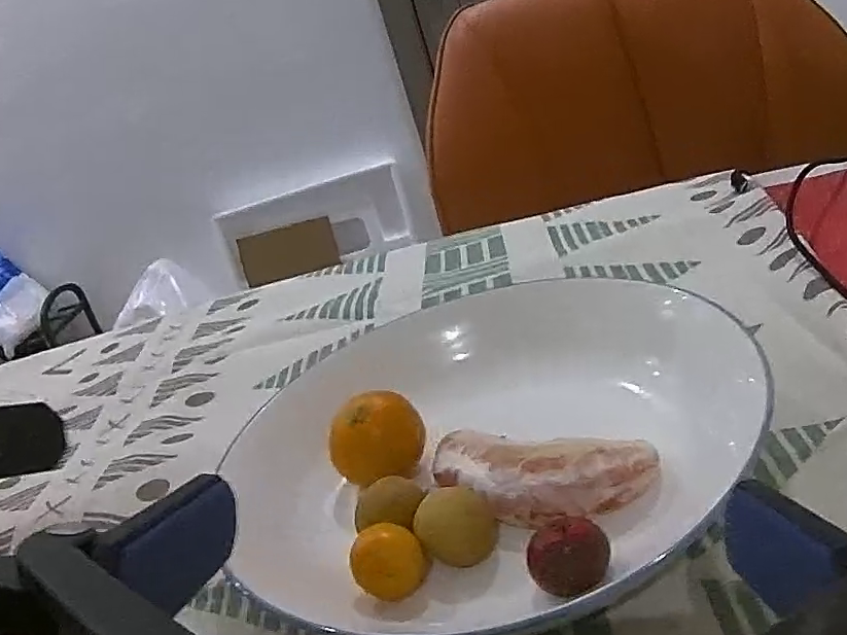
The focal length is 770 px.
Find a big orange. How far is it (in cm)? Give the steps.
Location: (377, 434)
Edges: (329, 448), (423, 424)
Span in the image = √((423 − 329)² + (448 − 424)²) = 97 px
Physical span ≈ 3.9 cm
Distance = focal length × physical span ÷ span in the image = 770 × 3.9 ÷ 97 = 31.0 cm
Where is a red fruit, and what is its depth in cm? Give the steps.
Location: (565, 551)
Edges: (531, 575), (606, 537)
Span in the image = √((606 − 531)² + (575 − 537)²) = 84 px
Physical span ≈ 2.5 cm
Distance = focal length × physical span ÷ span in the image = 770 × 2.5 ÷ 84 = 22.9 cm
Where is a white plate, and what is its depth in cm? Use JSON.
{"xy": [622, 359], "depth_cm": 31.3}
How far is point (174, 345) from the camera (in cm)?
52.3
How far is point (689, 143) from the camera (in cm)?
78.9
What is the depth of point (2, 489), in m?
0.385
